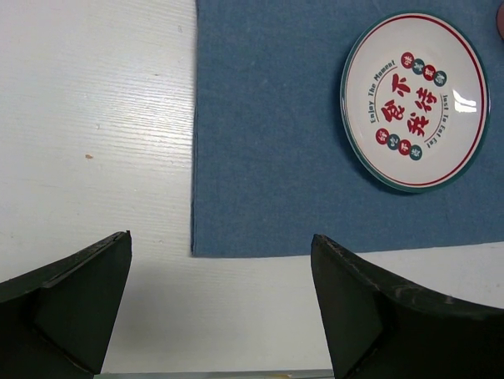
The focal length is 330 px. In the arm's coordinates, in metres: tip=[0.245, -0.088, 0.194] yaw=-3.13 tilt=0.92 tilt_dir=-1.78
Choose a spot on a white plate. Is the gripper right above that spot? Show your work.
White plate: pixel (416, 96)
Spot straight below the gripper: (176, 221)
Gap right in the picture ≈ 0.276 m
Gap up in the picture ≈ 0.143 m
Picture right, in the arm's axes = (cos(yaw), sin(yaw)) = (cos(-3.13), sin(-3.13)) = (-1.000, -0.012)
Picture up, in the arm's axes = (-sin(yaw), cos(yaw)) = (0.012, -1.000)
Move = gap right · picture right + gap up · picture up = 0.276 · (-1.000, -0.012) + 0.143 · (0.012, -1.000) = (-0.274, -0.146) m
Target = tip + move = (0.245, -0.088) + (-0.274, -0.146) = (-0.029, -0.234) m
Length of the move = √((-0.274)² + (-0.146)²) = 0.310 m
Lined up (within 0.02 m)? 0.310 ≥ 0.02, so no
